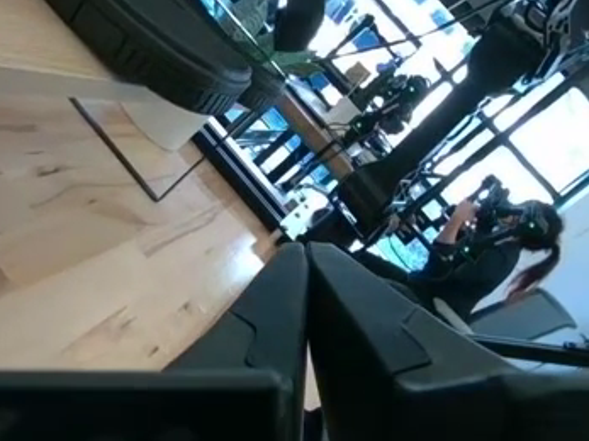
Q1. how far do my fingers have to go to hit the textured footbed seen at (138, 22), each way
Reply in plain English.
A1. 6.2 cm left, 3.5 cm up and 14.2 cm forward in the gripper frame.

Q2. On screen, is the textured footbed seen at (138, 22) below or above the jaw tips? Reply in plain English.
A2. In the image, the textured footbed seen at (138, 22) is above the jaw tips.

